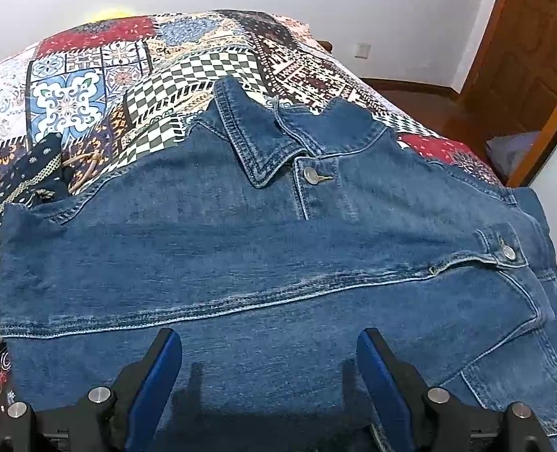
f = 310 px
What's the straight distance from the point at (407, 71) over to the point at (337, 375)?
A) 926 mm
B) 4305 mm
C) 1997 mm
C
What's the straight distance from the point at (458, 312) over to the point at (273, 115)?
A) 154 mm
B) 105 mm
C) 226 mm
C
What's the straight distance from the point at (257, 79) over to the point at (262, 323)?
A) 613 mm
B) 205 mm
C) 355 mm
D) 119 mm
C
